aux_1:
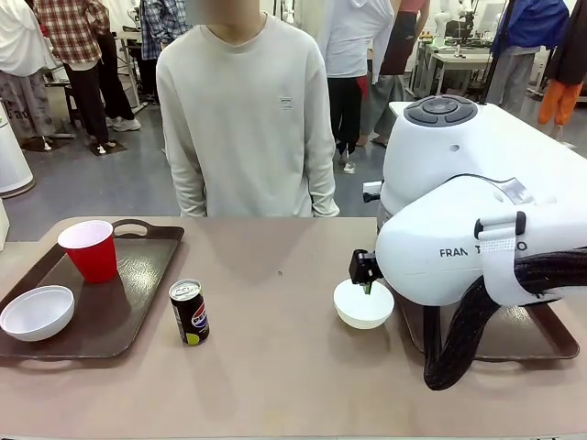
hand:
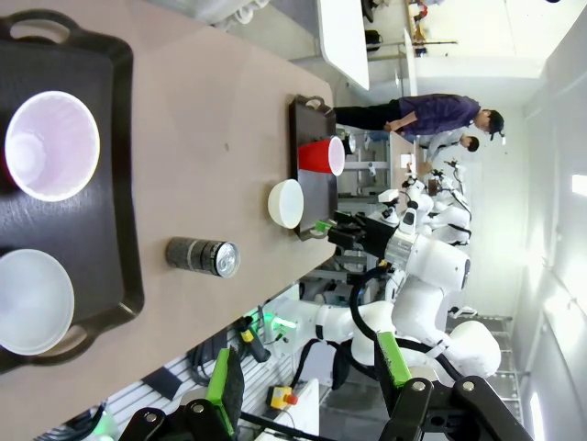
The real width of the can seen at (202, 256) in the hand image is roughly 53 millimeters.
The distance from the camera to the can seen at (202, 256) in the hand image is 508 millimeters.
